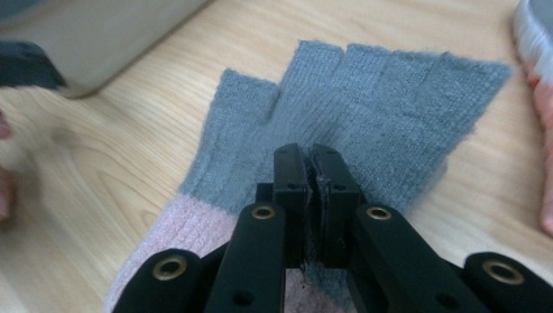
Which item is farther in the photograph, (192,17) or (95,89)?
(192,17)

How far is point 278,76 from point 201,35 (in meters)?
0.093

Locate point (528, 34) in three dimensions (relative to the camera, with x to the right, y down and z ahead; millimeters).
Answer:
(171, -82, 191)

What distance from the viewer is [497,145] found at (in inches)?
6.78

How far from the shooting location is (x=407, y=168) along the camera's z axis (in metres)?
0.100

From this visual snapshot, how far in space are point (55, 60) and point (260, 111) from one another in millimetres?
182

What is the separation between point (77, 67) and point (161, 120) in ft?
0.249

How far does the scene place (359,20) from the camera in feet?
0.805

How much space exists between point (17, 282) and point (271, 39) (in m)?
0.243

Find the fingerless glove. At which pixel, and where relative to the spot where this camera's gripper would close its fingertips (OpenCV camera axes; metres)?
(364,111), offset (0.024, -0.023, -0.006)

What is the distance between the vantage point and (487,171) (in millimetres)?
165

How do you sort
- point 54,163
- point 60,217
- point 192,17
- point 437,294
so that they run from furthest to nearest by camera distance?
point 192,17 > point 54,163 > point 60,217 > point 437,294

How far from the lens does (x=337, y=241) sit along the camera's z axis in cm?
7.7

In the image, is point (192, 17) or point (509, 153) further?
point (192, 17)

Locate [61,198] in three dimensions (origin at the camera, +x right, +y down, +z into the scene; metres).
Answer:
(-0.145, 0.029, 0.191)

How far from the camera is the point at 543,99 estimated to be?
0.168 m

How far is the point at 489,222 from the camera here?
0.495 feet

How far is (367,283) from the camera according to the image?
2.59 inches
